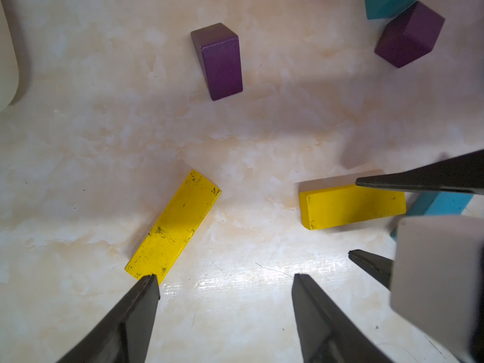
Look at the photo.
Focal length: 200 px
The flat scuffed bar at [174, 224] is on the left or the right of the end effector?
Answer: left
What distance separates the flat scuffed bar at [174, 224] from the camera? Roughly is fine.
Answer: 6 inches
